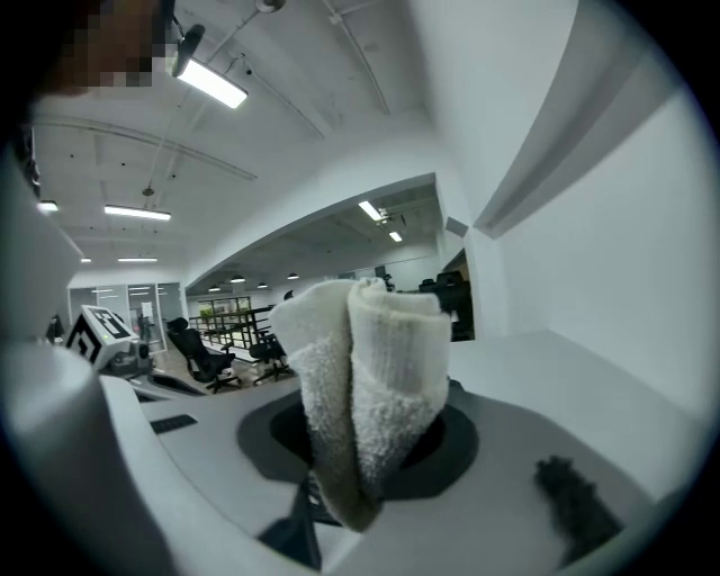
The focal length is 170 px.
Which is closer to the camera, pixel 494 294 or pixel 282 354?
pixel 494 294

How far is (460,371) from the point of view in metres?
0.498

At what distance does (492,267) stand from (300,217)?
7.373ft

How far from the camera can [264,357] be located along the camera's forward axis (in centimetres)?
196.5

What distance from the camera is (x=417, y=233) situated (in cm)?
548.6

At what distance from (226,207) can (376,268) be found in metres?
4.792

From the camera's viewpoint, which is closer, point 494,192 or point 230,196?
point 494,192

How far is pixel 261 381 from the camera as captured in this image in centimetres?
201.0

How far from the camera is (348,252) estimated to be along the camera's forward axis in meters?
5.773

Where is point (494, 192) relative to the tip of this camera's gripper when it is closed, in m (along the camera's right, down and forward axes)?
(0.708, -0.566, 0.587)

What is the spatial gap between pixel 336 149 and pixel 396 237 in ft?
13.517

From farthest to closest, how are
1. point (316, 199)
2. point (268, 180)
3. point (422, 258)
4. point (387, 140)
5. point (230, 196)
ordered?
point (422, 258), point (230, 196), point (268, 180), point (316, 199), point (387, 140)

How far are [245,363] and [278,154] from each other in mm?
3845

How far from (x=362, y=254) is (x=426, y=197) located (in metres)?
3.056

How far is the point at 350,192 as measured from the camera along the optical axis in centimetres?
181.3

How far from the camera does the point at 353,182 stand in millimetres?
1792

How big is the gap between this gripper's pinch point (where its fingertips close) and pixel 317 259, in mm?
5716

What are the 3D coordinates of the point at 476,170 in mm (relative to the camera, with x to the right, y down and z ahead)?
(728, -760, 830)

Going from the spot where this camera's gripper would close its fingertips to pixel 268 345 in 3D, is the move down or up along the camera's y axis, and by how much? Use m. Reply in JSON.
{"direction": "down", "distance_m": 0.707}

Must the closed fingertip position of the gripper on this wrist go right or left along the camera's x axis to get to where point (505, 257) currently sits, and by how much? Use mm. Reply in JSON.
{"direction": "right", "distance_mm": 1071}

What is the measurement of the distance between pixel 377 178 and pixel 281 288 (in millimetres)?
4895

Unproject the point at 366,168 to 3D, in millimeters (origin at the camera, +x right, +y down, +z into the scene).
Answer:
(46, -1407, 1725)

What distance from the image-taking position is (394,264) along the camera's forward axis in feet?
19.229

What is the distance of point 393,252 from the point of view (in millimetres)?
5848

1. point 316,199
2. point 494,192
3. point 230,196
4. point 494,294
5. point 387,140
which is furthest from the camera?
point 230,196

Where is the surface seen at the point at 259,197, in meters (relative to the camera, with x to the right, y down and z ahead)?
(-1.814, -1.623, 2.511)

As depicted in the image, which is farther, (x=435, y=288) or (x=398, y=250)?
(x=398, y=250)
